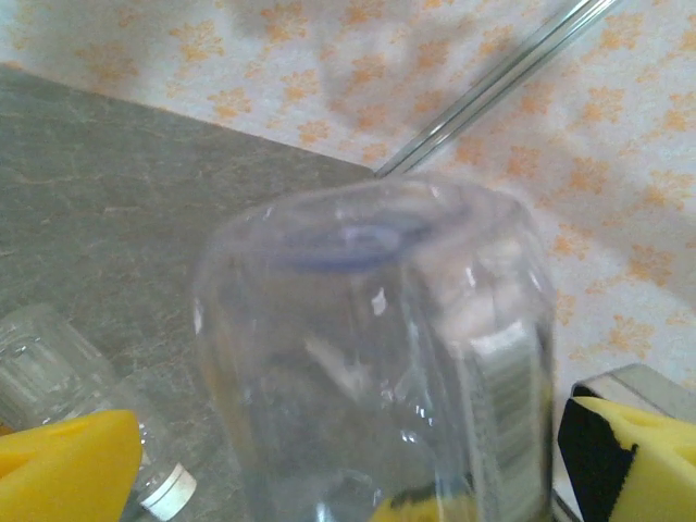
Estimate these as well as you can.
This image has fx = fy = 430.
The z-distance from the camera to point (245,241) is 48.1 centimetres.
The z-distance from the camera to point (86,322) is 33.4 centimetres.
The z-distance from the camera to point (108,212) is 39.4 centimetres.
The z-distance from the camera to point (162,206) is 43.8 centimetres.
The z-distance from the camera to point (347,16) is 48.7 centimetres.
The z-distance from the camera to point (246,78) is 51.6 centimetres.
